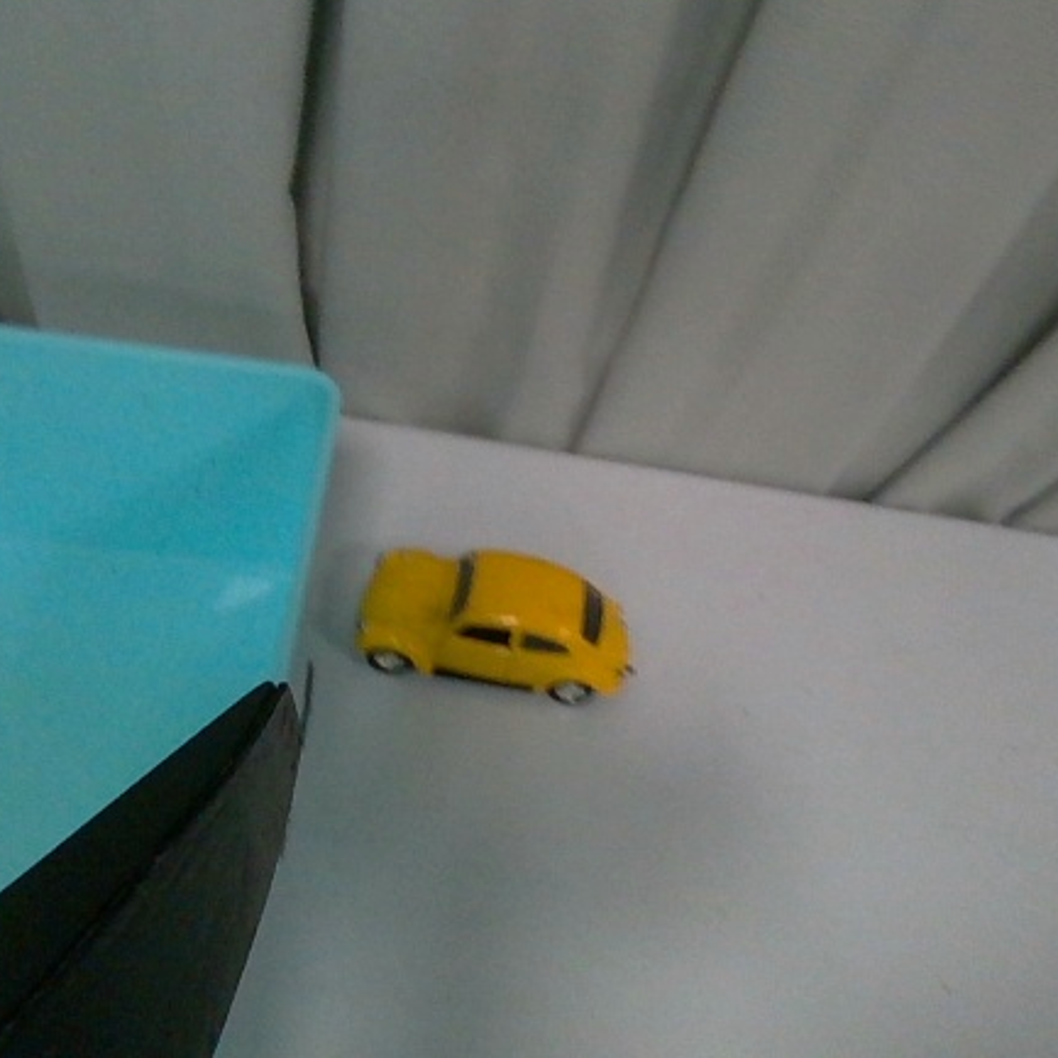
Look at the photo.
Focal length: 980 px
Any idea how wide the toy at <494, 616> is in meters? 0.049 m, roughly.
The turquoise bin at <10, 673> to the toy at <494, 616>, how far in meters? Around 0.168 m.
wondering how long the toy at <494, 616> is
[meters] Maybe 0.102 m.
